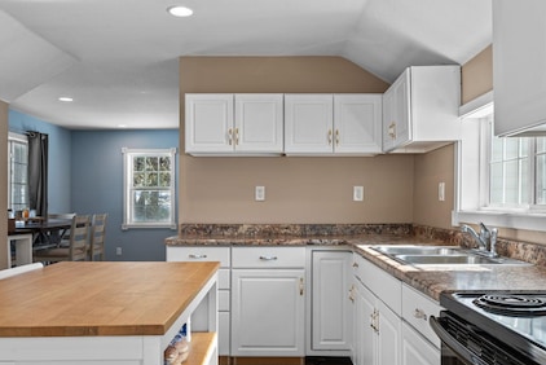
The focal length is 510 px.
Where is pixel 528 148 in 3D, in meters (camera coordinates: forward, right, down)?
(2.47, 1.23, -0.16)

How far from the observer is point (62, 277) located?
1990 millimetres

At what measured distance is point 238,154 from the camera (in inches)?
152

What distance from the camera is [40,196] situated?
7.70 metres

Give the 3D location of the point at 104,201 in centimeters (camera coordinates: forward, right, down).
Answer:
(891, -291, 33)

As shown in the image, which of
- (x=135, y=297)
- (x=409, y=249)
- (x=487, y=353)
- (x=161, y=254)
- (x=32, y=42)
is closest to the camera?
(x=487, y=353)

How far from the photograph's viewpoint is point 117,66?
464 centimetres

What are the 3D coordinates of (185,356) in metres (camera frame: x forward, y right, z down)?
(2.01, -0.34, 0.69)

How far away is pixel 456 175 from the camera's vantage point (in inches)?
122

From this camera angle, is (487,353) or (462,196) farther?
(462,196)

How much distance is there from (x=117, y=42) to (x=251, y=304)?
2185 millimetres

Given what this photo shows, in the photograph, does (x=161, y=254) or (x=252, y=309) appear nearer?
(x=252, y=309)

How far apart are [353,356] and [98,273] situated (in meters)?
1.86

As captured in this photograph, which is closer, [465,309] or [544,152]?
[465,309]

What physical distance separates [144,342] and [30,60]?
12.0 feet

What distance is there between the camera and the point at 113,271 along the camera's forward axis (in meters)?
2.15

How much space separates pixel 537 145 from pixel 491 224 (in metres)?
0.46

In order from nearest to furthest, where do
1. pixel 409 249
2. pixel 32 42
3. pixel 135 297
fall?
pixel 135 297 → pixel 409 249 → pixel 32 42

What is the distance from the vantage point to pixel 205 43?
3854mm

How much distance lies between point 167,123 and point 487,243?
258 inches

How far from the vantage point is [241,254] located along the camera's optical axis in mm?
3528

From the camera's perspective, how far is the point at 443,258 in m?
2.63

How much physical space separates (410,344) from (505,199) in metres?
1.29
